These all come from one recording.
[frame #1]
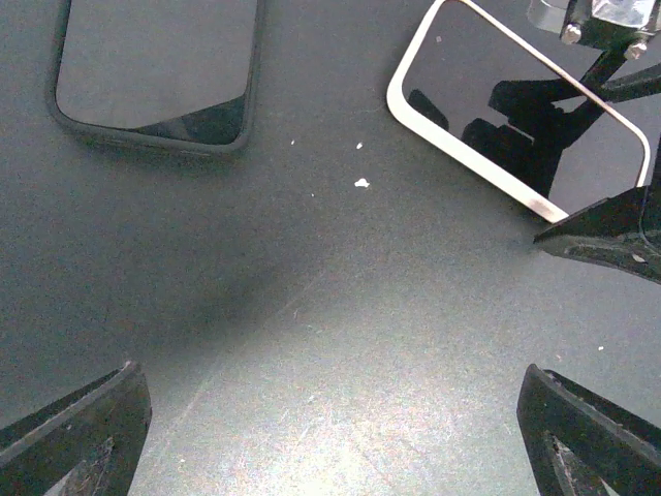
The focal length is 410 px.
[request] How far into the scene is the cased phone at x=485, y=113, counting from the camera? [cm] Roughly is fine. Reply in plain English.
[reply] It's 20cm away.
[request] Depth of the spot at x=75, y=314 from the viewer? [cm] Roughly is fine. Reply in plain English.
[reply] 15cm or so.
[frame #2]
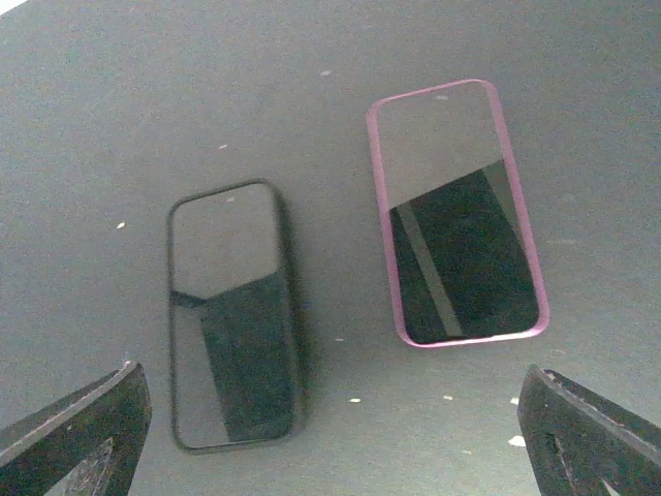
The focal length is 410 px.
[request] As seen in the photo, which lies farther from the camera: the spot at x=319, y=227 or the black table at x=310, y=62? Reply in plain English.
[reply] That's the black table at x=310, y=62.
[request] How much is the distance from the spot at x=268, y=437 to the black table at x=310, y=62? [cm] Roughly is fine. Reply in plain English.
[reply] Around 24cm, point to point.
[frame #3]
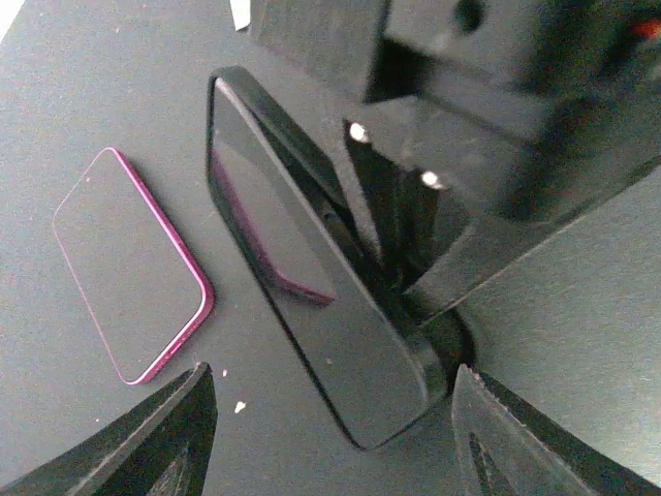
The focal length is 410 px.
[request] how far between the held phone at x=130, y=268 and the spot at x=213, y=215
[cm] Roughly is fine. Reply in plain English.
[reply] Estimated: 6cm.
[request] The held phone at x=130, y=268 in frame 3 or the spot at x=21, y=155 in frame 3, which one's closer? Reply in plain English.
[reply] I'd say the held phone at x=130, y=268 in frame 3.
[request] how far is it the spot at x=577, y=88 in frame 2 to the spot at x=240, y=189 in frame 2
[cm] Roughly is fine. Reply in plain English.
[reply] I'd say 21cm.
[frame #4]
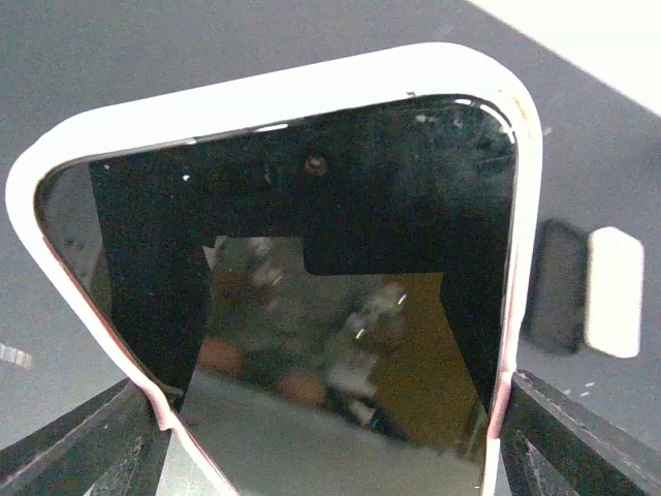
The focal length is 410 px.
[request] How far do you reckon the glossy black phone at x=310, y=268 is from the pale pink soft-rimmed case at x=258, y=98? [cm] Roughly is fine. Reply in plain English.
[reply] About 3cm apart.
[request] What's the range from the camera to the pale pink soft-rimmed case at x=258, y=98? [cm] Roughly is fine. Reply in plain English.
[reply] Approximately 6cm.
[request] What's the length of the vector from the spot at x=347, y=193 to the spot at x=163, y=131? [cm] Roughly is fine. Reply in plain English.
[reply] 3cm
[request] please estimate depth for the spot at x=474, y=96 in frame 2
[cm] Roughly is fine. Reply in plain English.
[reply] 24cm or so.
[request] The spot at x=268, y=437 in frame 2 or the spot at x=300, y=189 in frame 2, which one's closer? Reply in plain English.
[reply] The spot at x=268, y=437 in frame 2 is closer.
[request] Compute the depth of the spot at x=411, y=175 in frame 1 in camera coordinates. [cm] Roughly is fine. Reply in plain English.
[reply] Looks like 20cm.
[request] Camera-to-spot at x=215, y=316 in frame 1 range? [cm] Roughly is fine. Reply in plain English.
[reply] I'd say 16cm.
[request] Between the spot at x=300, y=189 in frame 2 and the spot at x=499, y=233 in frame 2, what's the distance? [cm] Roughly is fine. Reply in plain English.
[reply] That's roughly 12cm.
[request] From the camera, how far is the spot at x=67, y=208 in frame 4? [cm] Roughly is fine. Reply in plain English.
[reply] About 7cm.
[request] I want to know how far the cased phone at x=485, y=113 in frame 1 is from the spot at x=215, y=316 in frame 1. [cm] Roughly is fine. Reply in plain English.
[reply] My estimate is 16cm.
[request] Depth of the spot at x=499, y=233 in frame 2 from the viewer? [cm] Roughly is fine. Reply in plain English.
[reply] It's about 22cm away.
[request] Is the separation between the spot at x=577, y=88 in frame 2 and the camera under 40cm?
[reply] Yes.
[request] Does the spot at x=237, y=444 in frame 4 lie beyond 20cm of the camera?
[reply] No.
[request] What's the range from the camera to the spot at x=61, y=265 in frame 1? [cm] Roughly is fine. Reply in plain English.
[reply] About 15cm.
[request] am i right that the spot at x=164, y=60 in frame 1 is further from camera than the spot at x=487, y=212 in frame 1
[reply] No.
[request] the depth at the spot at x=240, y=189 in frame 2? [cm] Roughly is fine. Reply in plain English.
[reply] I'd estimate 26cm.
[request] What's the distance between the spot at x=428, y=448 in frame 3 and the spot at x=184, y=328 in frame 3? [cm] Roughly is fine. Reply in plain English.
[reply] I get 13cm.
